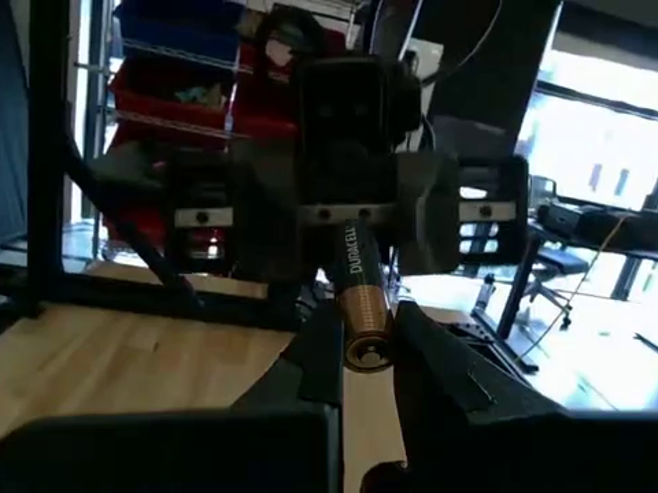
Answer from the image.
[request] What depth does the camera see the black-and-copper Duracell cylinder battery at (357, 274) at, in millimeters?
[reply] Depth: 110 mm.
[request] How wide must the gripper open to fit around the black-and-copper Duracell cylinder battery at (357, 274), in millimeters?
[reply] About 11 mm across.
